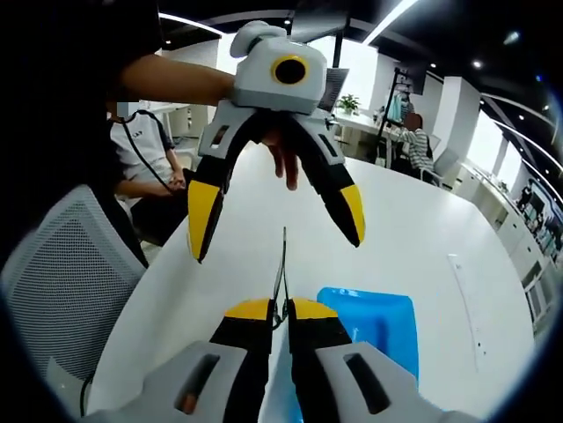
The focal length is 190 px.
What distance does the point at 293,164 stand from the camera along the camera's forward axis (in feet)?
0.67

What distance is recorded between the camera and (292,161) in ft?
0.66

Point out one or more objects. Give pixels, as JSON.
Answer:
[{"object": "tweezers", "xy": [282, 265]}, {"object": "mesh chair", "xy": [62, 281]}]

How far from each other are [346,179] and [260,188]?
28.9 cm

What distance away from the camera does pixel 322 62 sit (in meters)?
0.10

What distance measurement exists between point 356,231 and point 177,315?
219 millimetres

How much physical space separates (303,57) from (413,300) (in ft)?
1.11

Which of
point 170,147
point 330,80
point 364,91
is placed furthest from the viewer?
point 364,91

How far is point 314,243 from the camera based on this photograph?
0.30m

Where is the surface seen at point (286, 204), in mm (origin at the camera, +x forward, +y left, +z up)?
(380, -8, 25)

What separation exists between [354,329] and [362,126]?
211.9 cm

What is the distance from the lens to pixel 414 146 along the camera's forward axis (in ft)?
5.54

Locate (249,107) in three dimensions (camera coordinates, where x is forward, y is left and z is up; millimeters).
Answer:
(139, 28, 92)

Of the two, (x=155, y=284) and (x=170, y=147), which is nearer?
(x=155, y=284)

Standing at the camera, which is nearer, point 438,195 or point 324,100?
point 438,195

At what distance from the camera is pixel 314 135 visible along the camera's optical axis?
153 millimetres

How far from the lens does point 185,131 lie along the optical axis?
3.13 meters

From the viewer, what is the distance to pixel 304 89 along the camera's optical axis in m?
0.13
